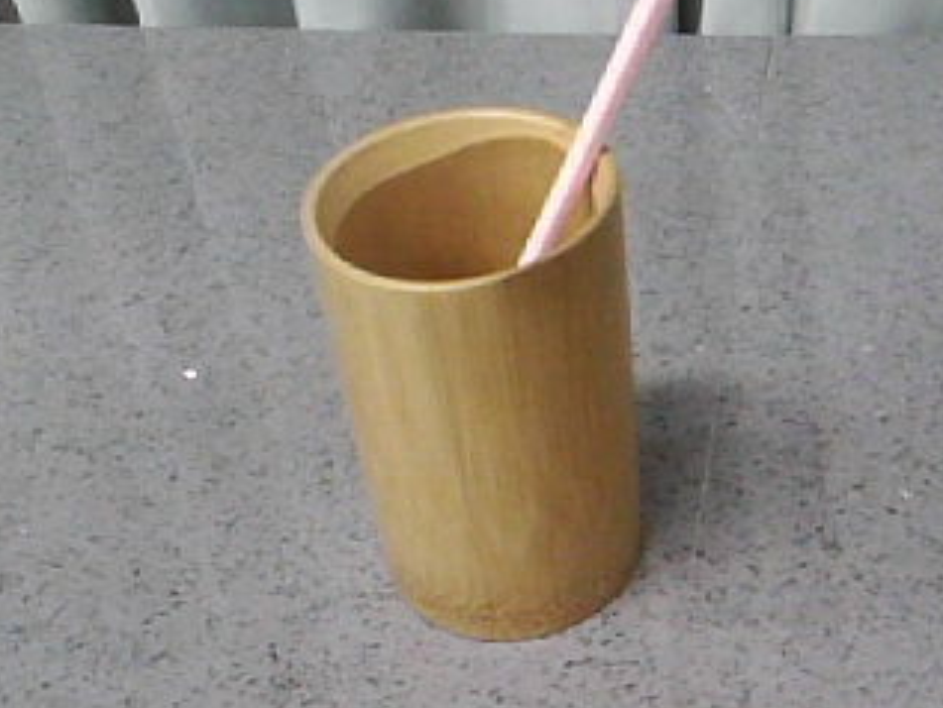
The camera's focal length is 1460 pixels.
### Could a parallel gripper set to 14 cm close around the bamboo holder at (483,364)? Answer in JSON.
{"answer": true}

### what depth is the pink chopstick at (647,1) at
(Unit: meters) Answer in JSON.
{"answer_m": 0.348}

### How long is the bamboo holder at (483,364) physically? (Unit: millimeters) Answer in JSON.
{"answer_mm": 146}

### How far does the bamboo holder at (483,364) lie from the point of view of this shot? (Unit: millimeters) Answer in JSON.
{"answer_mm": 347}

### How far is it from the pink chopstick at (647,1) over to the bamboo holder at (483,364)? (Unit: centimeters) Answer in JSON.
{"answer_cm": 9.4}

